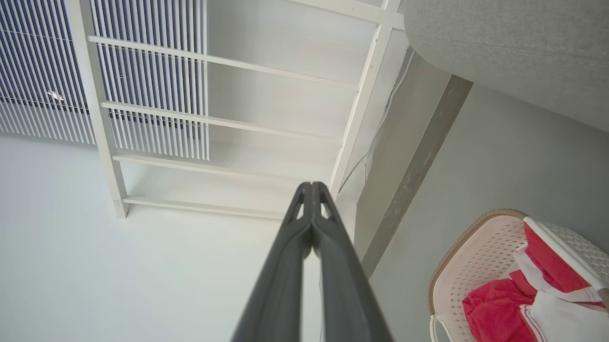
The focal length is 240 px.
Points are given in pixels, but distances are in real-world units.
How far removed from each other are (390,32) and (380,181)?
1.668ft

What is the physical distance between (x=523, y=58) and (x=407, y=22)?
23.3 centimetres

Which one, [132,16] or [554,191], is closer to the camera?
[554,191]

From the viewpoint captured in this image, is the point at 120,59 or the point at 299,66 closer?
the point at 120,59

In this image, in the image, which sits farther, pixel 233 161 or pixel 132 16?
pixel 233 161

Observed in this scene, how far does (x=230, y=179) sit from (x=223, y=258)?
335 mm

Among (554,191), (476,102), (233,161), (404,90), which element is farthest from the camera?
(233,161)

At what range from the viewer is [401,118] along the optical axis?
81.7cm

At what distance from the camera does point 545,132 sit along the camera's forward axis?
16.36 inches

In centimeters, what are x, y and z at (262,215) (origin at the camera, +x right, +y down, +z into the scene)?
(-17.9, 19.7, 99.4)

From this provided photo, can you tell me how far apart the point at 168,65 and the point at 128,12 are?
0.16 m

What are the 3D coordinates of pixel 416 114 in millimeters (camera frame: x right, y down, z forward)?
(350, -172, 724)

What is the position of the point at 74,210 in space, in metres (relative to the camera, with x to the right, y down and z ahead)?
(-0.921, 0.164, 0.892)

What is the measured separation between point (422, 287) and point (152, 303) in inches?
37.97

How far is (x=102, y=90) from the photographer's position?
2.334 ft

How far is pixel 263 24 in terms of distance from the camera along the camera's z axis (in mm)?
840

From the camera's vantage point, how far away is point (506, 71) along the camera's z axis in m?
0.20

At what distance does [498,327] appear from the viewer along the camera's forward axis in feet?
1.20

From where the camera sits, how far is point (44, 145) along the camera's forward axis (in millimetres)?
925

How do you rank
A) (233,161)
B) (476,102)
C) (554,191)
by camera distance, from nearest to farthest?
1. (554,191)
2. (476,102)
3. (233,161)

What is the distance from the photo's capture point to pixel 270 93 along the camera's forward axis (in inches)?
38.02

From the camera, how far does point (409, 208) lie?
80.5 centimetres

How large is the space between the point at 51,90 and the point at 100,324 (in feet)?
2.95
